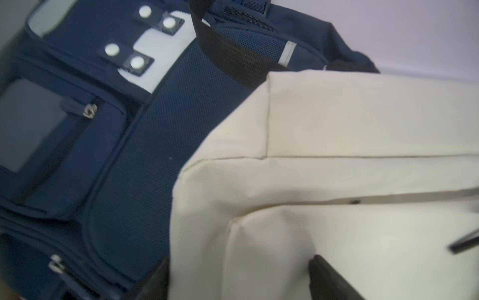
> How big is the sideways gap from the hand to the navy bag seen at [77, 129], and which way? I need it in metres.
left: 0.133 metres
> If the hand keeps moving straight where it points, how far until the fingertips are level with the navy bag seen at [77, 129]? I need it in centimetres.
7.0 centimetres
